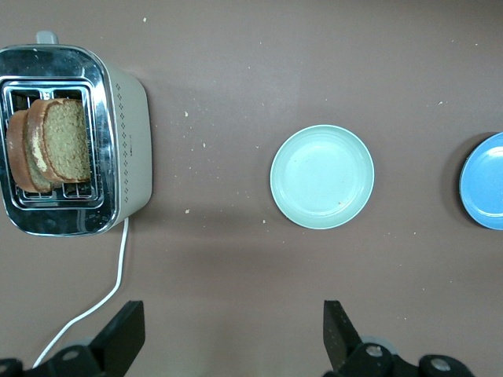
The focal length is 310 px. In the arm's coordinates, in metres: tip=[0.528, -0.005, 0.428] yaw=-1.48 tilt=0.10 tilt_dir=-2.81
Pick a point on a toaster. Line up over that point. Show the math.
Toaster: pixel (126, 141)
Spot straight below the gripper: (243, 182)
Gap right in the picture ≈ -0.164 m
Gap up in the picture ≈ 0.084 m
Picture right, in the arm's axes = (cos(yaw), sin(yaw)) = (cos(-1.48), sin(-1.48)) = (0.091, -0.996)
Picture up, in the arm's axes = (-sin(yaw), cos(yaw)) = (0.996, 0.091)
Move = gap right · picture right + gap up · picture up = -0.164 · (0.091, -0.996) + 0.084 · (0.996, 0.091) = (0.069, 0.171) m
New position = tip + move = (0.528, -0.005) + (0.069, 0.171) = (0.597, 0.166) m
Length of the move = √(0.069² + 0.171²) = 0.184 m
Already lined up (within 0.02 m)? 0.184 ≥ 0.02, so no
